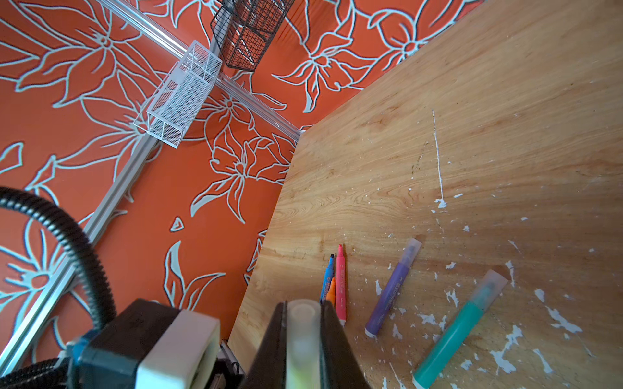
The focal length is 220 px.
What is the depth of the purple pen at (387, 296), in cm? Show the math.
True size ~ 13.3 cm
Edges: (368, 336), (416, 239)
Size in the image = sqrt((416 - 368)**2 + (336 - 239)**2) = 108 px
Distance from the camera = focal length * true size / size in the image = 220 * 13.3 / 108 = 27.1 cm
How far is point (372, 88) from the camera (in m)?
0.576
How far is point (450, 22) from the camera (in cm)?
45.3
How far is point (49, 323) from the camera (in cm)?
47.8
